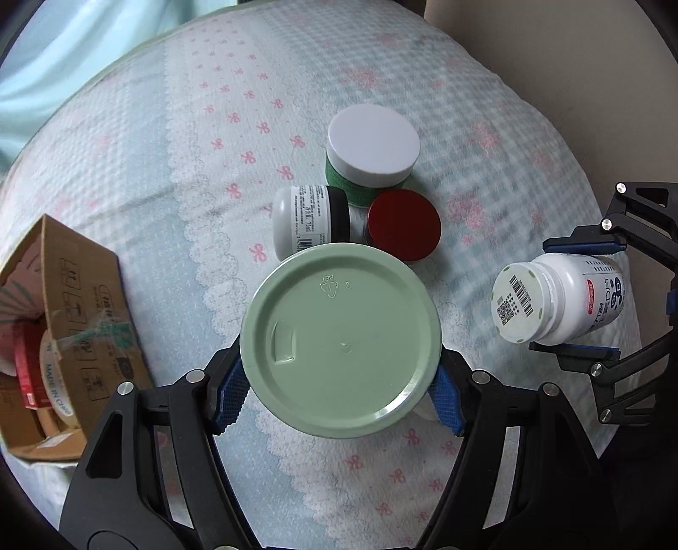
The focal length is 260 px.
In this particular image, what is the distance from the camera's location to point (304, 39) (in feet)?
0.913

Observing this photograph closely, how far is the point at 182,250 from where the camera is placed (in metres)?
0.193

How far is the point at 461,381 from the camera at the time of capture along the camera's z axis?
0.242 feet

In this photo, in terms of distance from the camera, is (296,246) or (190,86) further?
(190,86)

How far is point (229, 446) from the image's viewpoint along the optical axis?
6.02 inches

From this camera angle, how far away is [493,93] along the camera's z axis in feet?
0.907

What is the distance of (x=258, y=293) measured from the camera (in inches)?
3.35

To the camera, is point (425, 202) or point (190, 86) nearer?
point (425, 202)

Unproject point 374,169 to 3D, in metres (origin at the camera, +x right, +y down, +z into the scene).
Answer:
(0.023, -0.060, 0.165)

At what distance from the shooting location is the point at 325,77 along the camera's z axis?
253 mm

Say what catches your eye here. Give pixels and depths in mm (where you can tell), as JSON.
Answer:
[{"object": "sage-green jar", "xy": [339, 339], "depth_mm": 85}, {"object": "red-lidded jar", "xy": [403, 226], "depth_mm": 171}, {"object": "white lid", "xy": [373, 148], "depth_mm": 169}, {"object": "cardboard box", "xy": [72, 334]}]

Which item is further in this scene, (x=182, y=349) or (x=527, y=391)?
(x=182, y=349)

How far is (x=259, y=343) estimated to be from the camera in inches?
3.22

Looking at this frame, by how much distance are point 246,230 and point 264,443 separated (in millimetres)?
171

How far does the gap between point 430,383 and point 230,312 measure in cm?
15.6

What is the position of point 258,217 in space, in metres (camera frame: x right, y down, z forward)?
(-0.066, -0.034, 0.205)

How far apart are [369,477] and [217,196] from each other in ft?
0.877

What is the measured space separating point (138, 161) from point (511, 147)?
16.95 inches
